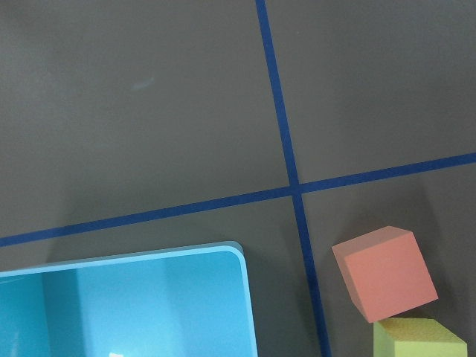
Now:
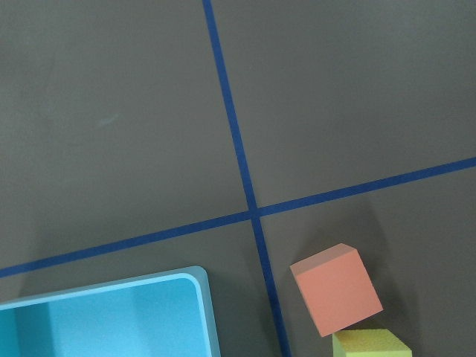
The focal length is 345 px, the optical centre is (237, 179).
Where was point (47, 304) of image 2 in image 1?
[76, 270]
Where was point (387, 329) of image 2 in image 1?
[433, 320]
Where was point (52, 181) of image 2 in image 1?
[84, 144]
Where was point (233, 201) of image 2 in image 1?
[274, 175]
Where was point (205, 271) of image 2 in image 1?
[241, 247]
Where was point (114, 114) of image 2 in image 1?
[150, 76]
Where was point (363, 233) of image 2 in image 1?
[413, 217]
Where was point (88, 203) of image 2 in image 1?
[121, 169]
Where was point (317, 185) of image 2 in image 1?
[366, 162]
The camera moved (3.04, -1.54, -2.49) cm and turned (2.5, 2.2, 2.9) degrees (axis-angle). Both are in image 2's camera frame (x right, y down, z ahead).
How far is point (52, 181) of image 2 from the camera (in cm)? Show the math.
Match in image 1: (84, 144)
Lens distortion: small
Without the rotation = (84, 144) rotated by (-2.5, -2.2, -2.9) degrees = (67, 167)
Parallax in x = 67 - 52 = 15 px
Pixels from centre = 67 - 237 = -170 px
Depth = (focal length * move right - pixels from centre * move ahead) / parallax = (345 * 3.04 - (-170) * (-2.49)) / 15 = (1048.8 - 423.3) / 15 = 625.5 / 15 = 41.7 cm
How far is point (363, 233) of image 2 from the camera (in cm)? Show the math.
Match in image 1: (413, 217)
Lens distortion: small
Without the rotation = (413, 217) rotated by (-2.5, -2.2, -2.9) degrees = (400, 223)
Parallax in x = 400 - 363 = 37 px
Pixels from centre = 400 - 237 = 163 px
Depth = (focal length * move right - pixels from centre * move ahead) / parallax = (345 * 3.04 - 163 * (-2.49)) / 37 = (1048.8 - (-405.87)) / 37 = 1454.67 / 37 = 39.3 cm
